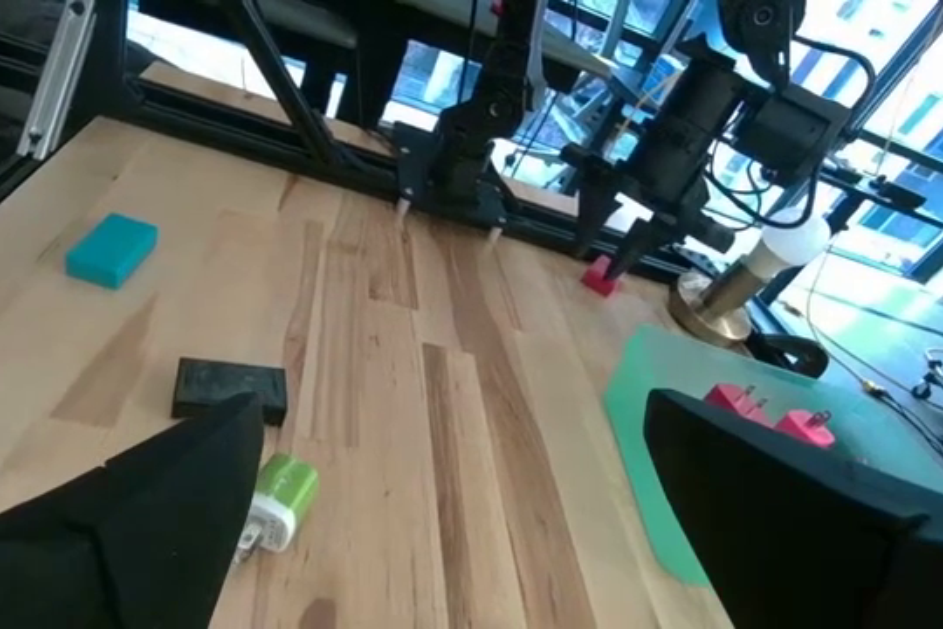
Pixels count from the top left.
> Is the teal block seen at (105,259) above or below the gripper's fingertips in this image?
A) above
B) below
A)
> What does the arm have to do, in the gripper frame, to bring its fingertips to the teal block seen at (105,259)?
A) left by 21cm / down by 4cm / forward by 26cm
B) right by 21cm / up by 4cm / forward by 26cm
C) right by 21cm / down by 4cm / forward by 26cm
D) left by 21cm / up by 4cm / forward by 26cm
A)
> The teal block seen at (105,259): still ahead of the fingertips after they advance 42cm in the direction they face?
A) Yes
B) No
B)
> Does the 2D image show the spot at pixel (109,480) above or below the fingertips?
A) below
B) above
A)
